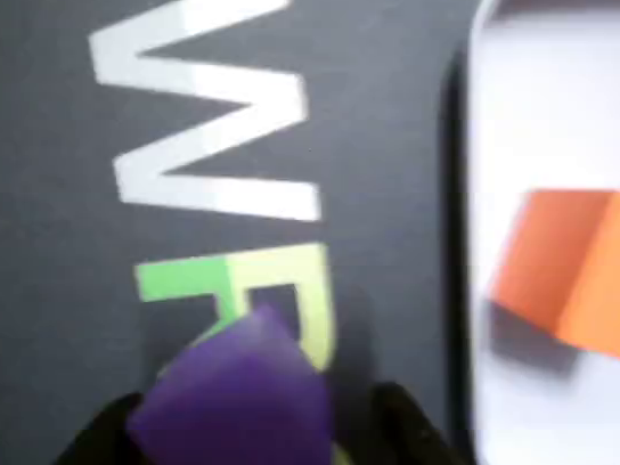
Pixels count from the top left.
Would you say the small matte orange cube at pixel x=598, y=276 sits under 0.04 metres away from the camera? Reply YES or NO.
NO
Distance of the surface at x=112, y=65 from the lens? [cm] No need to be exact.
approx. 9 centimetres
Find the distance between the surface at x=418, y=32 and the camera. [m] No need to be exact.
approx. 0.09 metres
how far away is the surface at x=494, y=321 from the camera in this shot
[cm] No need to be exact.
approx. 9 centimetres
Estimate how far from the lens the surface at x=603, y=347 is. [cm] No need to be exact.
approx. 7 centimetres
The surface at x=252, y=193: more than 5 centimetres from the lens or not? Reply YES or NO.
YES
